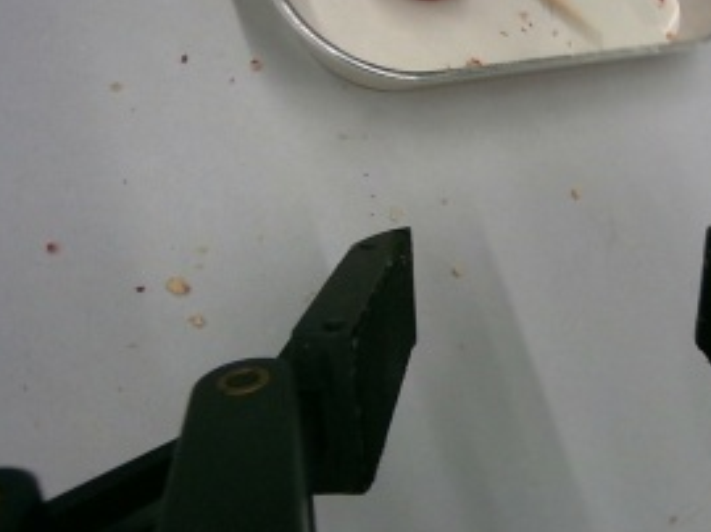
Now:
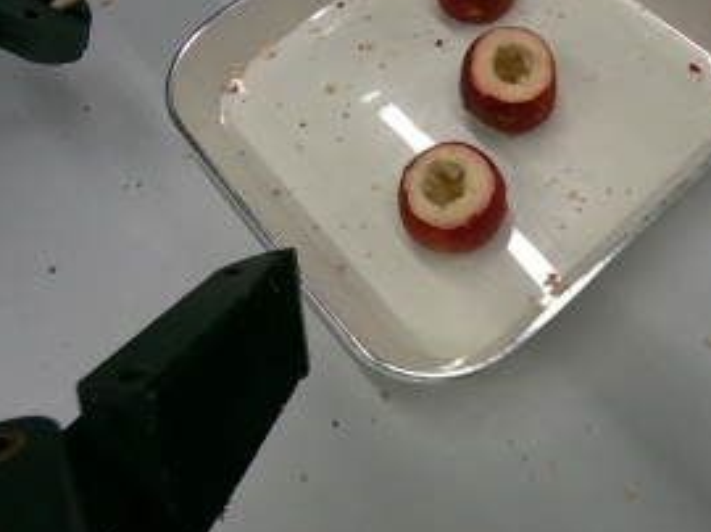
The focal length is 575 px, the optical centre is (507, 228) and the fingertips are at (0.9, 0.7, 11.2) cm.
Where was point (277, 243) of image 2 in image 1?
out of view
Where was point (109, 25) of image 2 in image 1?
out of view
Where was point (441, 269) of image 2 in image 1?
out of view
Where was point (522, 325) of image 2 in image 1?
[437, 76]
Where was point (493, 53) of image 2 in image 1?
out of view
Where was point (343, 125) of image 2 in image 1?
out of view
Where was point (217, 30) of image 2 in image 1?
out of view
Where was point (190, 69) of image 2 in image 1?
out of view
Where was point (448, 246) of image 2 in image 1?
out of view
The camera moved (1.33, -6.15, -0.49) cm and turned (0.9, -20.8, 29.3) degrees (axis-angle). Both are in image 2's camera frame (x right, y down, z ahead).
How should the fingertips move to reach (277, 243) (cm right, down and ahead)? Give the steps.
Same point in image 1: out of view, so can't triangulate
Depth ≈ 16.4 cm
Right of the camera = (x − centre x) × depth / focal length = (277 − 507) × 16.4 / 575 = -6.6 cm
Down from the camera = (y − centre y) × depth / focal length = (243 − 228) × 16.4 / 575 = 0.4 cm
Offset = (right, down, depth) − fingertips = (-6.6, 0.4, 16.4) − (0.9, 0.7, 11.2) = (-7.5, -0.3, 5.2) cm
Would closing now pinch that exact spot? no
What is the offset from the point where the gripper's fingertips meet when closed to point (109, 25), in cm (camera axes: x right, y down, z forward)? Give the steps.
Same point in image 1: out of view, so can't triangulate
Depth ≈ 21.9 cm
Right of the camera ≈ -15.4 cm
Down from the camera ≈ -7.9 cm
Offset = (right, down, depth) − fingertips = (-15.4, -7.9, 21.9) − (0.9, 0.7, 11.2) = (-16.3, -8.6, 10.7) cm
Would closing now pinch that exact spot? no
